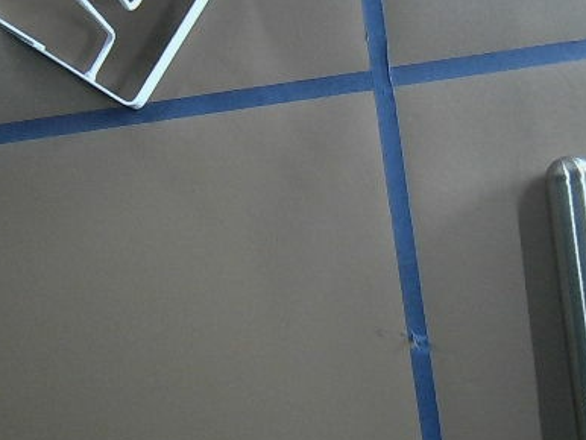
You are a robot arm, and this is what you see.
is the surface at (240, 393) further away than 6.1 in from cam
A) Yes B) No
A
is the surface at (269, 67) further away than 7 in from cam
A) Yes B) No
A
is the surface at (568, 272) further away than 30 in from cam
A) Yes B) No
B
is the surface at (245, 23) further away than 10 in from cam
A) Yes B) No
A
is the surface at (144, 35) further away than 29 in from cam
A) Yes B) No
B
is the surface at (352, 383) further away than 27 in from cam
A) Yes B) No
B
